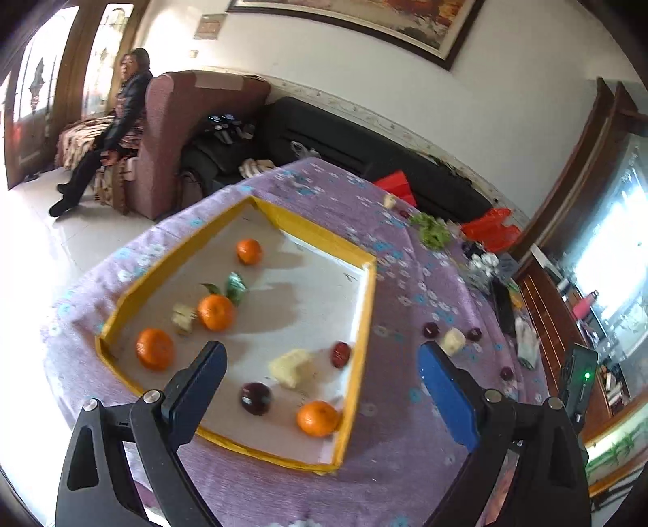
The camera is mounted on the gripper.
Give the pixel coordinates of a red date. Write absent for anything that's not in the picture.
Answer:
340,354
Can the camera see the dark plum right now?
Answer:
yes
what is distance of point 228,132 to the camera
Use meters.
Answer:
1.196 metres
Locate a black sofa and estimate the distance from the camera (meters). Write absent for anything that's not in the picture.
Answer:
344,133, 1.429 metres
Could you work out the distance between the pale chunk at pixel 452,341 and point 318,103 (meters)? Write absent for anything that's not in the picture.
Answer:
1.802 metres
